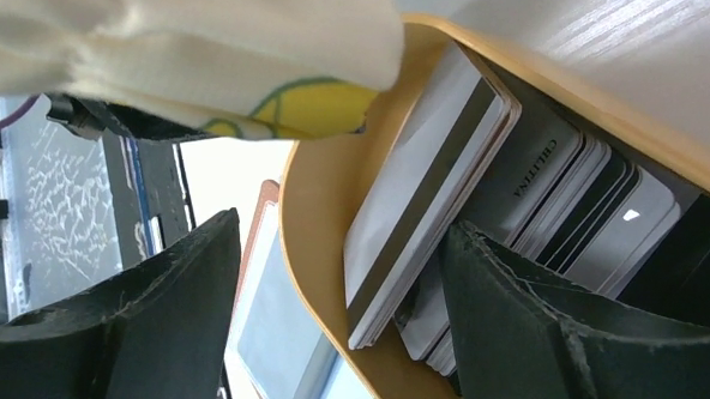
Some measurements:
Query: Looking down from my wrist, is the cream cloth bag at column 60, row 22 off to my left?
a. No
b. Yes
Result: b
